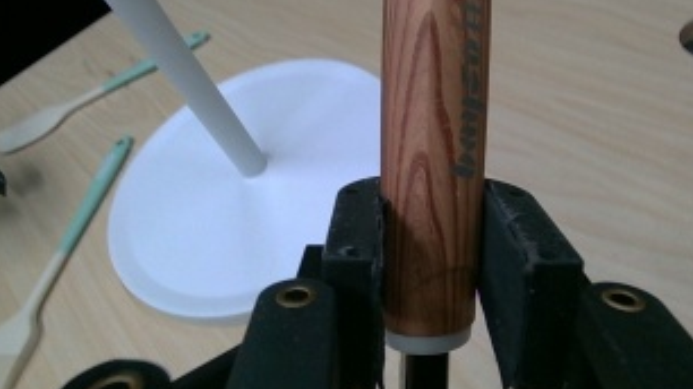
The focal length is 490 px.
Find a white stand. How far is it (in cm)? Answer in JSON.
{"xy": [232, 215], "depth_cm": 30.4}
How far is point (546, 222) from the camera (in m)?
0.082
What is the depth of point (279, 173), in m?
0.316
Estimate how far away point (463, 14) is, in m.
0.086
